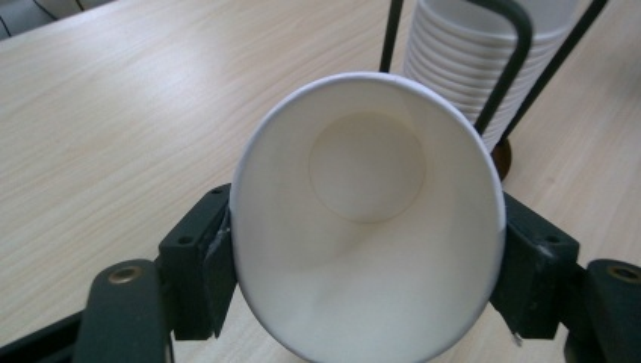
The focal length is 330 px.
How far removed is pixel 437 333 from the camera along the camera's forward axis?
8.0 cm

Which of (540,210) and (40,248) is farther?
(540,210)

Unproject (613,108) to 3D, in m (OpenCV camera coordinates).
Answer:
(0.252, -0.064, 0.281)

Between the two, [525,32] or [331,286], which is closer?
[331,286]

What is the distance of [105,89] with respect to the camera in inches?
10.76

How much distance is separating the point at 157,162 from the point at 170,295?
187 millimetres

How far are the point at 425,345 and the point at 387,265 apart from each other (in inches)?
0.94

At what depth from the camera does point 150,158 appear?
0.234m

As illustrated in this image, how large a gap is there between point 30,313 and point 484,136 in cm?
26.6

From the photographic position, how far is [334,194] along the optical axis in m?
0.115

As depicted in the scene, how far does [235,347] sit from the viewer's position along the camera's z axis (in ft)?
0.546

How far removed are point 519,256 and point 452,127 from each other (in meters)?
0.032

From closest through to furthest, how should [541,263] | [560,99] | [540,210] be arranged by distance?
1. [541,263]
2. [540,210]
3. [560,99]

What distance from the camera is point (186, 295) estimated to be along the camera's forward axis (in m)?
0.069

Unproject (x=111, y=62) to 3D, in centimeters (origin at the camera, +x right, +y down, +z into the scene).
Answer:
(-19.0, -10.8, 29.4)

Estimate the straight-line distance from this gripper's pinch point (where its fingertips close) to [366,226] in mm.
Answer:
10

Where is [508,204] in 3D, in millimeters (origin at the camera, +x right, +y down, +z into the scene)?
(48, 6, 83)

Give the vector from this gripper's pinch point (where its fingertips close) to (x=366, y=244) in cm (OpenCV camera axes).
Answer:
(0.5, 1.3, -0.8)

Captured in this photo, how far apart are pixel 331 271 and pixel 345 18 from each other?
0.325m

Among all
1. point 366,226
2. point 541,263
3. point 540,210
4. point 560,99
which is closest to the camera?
point 541,263

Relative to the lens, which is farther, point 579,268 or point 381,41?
point 381,41

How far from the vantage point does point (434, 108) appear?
7.6 centimetres

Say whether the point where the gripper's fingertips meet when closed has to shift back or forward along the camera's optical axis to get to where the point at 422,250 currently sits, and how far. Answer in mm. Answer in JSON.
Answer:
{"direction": "back", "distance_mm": 18}

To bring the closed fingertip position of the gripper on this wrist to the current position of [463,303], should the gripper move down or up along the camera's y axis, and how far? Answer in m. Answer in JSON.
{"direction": "down", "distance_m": 0.022}

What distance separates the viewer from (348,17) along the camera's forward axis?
0.352 metres

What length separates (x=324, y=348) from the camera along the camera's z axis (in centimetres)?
8.1
